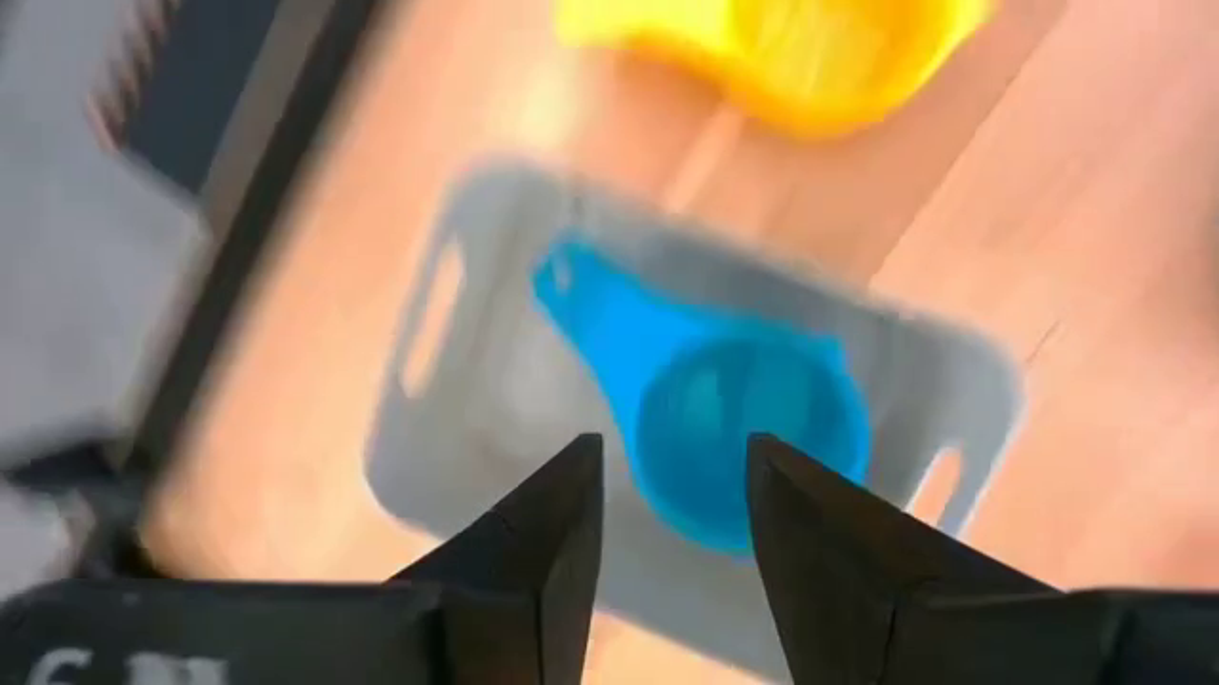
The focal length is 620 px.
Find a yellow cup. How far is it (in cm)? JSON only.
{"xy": [819, 63], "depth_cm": 21.5}
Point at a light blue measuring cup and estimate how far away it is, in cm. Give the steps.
Position in the image: (713, 377)
Edge pixels: (613, 418), (786, 325)
Span in pixels = √((786 - 613)² + (418 - 325)²) = 196 px
Physical span ≈ 7.2 cm
Distance = focal length · physical span / span in pixels = 620 · 7.2 / 196 = 22.8 cm
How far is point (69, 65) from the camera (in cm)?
30.1
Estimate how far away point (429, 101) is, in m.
0.28
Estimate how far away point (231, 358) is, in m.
0.31
